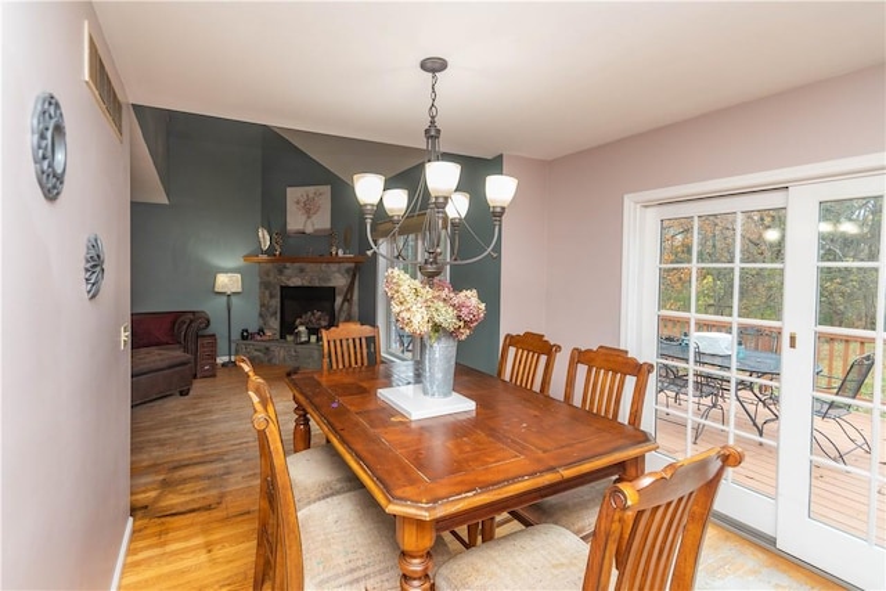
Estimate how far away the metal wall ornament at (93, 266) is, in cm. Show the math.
Endpoints: (94, 233), (94, 298)
Actual size ≈ 21.7 cm
Size in the image = 298 − 233 = 65 px
Focal length ≈ 450 px
Depth = focal length × actual size / size in the image = 450 × 21.7 / 65 = 150.2 cm
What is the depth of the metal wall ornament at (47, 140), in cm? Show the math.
Endpoints: (49, 92), (49, 201)
Actual size ≈ 25.6 cm
Size in the image = 201 − 92 = 109 px
Depth = focal length × actual size / size in the image = 450 × 25.6 / 109 = 105.7 cm
